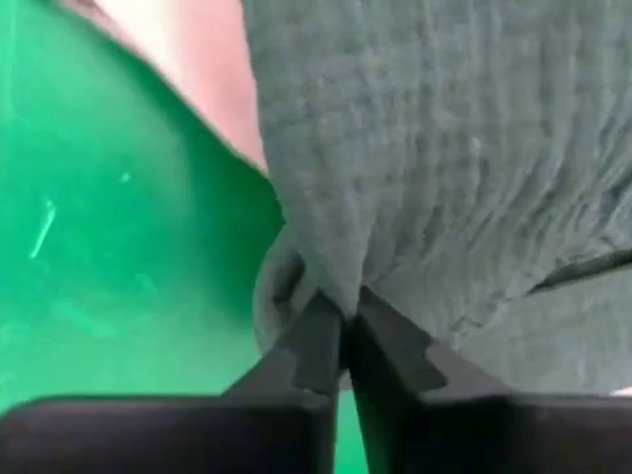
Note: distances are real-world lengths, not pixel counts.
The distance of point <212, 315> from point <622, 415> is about 123 mm.
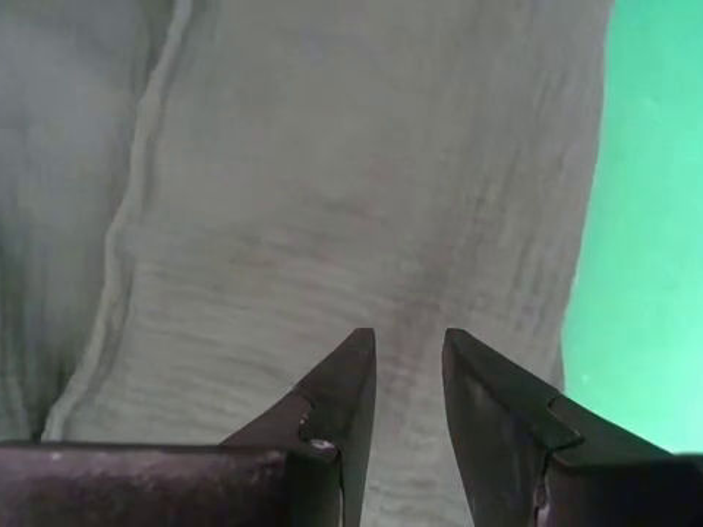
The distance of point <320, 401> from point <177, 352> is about 135 mm.
